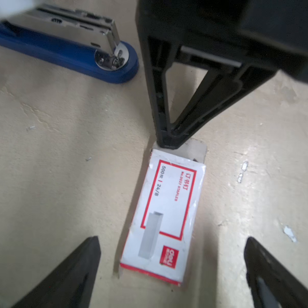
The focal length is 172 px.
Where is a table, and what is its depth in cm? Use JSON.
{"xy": [306, 186], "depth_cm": 13.0}
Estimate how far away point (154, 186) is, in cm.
11.5
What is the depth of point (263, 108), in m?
0.146
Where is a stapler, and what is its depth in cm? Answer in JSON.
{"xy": [82, 58], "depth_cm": 14.3}
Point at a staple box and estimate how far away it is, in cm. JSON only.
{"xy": [165, 213], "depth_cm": 11.1}
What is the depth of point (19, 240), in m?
0.115
